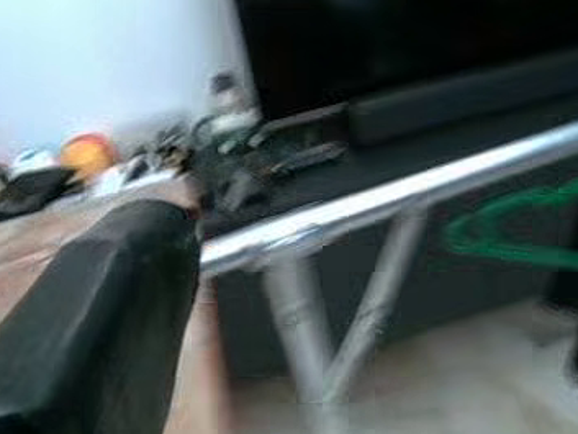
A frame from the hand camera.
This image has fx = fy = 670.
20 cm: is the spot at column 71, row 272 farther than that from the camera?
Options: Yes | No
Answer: No
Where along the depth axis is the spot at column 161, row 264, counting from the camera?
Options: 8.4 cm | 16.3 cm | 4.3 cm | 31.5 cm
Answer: 8.4 cm
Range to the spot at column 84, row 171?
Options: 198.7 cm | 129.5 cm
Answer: 129.5 cm
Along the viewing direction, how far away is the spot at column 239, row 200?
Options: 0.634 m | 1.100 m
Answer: 1.100 m
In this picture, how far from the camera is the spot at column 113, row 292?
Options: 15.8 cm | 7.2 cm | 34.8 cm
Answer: 7.2 cm
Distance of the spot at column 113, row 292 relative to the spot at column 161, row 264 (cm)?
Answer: 1.3 cm.
